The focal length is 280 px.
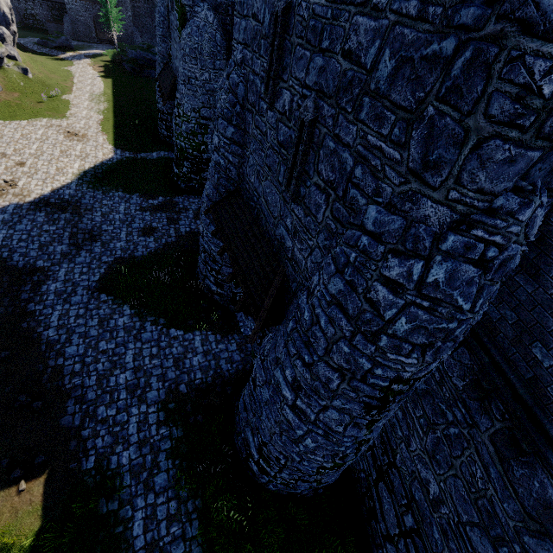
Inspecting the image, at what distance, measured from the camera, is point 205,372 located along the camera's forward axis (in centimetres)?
1162

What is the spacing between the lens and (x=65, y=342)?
446 inches

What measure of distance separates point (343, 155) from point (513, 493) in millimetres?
6620

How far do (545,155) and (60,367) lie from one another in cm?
1444

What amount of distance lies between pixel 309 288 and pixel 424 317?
2.89m

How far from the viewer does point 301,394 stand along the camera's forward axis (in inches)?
245

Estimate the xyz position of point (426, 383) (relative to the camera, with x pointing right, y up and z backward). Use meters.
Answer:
(3.76, -2.67, -6.93)

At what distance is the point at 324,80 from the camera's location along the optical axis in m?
5.02

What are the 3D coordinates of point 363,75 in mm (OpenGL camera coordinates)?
(1311, 3034, -4176)

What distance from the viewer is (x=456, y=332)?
3.91 m

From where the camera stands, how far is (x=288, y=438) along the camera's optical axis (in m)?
7.12

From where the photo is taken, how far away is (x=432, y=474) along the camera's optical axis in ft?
21.7

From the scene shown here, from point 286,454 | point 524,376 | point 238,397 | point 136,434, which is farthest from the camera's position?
point 238,397

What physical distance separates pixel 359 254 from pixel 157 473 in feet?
31.9

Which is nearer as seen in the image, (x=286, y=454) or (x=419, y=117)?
(x=419, y=117)

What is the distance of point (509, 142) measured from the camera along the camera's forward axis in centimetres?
276

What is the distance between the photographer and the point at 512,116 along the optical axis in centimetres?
266

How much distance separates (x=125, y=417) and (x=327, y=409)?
799 cm

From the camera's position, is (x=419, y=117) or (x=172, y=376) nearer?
(x=419, y=117)

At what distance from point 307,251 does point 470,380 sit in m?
4.28

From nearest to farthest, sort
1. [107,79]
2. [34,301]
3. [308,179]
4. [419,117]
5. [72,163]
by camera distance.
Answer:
[419,117]
[308,179]
[34,301]
[72,163]
[107,79]

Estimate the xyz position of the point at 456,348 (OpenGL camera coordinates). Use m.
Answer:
(3.92, -1.57, -6.02)

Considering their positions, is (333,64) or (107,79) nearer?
(333,64)
